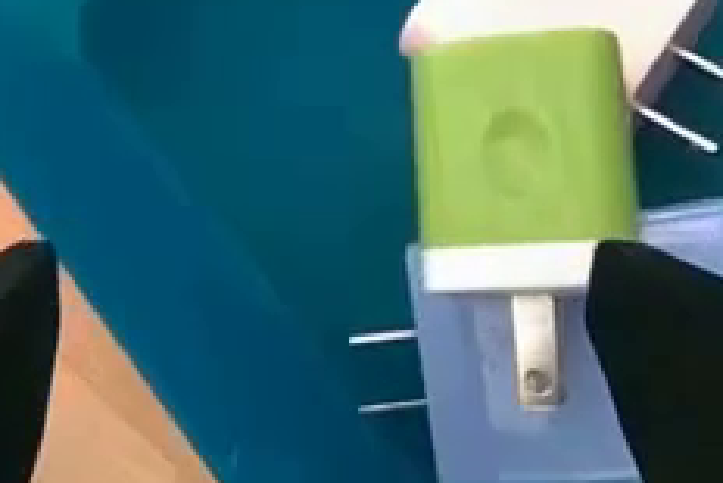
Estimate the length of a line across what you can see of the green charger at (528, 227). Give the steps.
Real size ≈ 6.0 cm
Edge pixels: (516, 36), (540, 406)
Size in pixels = sqrt((540 - 516)^2 + (406 - 36)^2) = 371 px
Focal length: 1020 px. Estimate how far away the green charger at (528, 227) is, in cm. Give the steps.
Distance = focal length * real size / size in pixels = 1020 * 6.0 / 371 = 16.5 cm
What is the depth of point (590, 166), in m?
0.156
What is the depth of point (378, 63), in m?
0.224
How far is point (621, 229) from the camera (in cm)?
15.4
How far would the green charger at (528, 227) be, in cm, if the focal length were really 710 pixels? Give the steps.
Distance = focal length * real size / size in pixels = 710 * 6.0 / 371 = 11.5 cm
